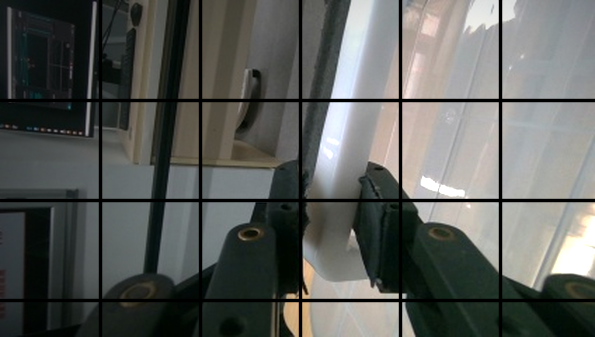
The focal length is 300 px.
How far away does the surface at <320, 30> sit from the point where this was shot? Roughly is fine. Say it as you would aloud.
Five feet
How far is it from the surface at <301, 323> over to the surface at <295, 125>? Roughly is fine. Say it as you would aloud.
Four feet
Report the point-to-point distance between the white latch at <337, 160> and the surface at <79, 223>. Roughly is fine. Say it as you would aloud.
Four feet
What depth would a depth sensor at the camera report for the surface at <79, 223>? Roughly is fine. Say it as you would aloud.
Four feet
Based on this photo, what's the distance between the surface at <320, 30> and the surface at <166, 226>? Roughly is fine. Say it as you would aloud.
Four feet
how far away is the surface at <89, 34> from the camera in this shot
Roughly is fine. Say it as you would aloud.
Four feet
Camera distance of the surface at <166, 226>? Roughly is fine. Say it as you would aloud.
Four feet
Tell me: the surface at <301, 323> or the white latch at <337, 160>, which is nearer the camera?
The white latch at <337, 160>
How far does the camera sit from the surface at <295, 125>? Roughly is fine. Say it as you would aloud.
Five feet
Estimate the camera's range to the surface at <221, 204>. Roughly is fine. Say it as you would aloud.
Five feet
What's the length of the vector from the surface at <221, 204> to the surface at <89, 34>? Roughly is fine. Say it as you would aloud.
Three feet
